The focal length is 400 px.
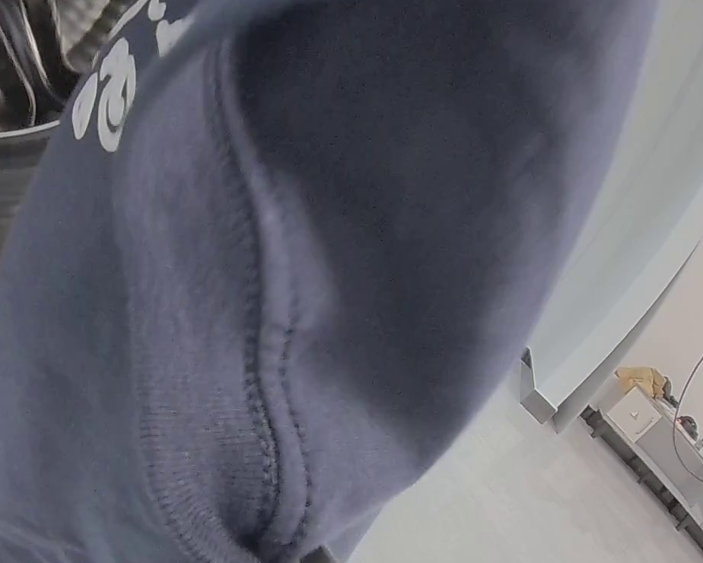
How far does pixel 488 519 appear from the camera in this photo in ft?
2.607

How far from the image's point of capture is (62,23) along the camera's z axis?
13.48 inches

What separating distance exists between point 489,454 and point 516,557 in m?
0.357

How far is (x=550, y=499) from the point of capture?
108.6cm

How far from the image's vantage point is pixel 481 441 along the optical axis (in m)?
1.116

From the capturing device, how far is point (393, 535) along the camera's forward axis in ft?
1.917

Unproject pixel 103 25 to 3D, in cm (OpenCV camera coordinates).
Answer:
(-29.8, -34.2, 39.2)

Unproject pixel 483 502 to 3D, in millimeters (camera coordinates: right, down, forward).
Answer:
(327, 500, 841)

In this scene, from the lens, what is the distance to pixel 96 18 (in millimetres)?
381

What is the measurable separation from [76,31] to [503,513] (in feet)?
3.989

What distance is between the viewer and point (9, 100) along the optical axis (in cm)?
33.1

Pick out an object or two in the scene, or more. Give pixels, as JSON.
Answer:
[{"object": "garment", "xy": [331, 187]}]

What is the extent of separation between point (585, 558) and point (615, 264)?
6.204 feet

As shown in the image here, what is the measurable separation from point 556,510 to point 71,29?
61.04 inches

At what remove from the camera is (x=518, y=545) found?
77.5 centimetres
